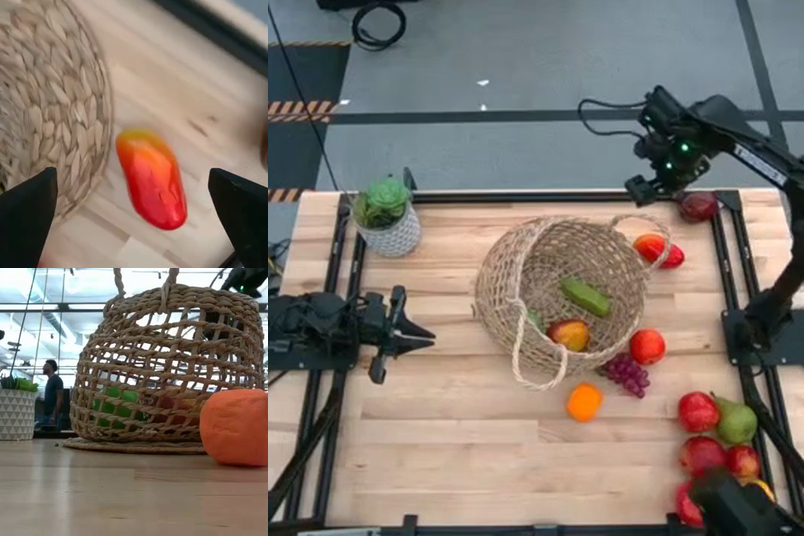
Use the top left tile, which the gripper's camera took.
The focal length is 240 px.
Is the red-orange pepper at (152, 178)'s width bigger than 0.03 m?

yes

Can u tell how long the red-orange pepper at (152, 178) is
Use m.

0.109

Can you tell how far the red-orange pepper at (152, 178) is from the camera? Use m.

0.245

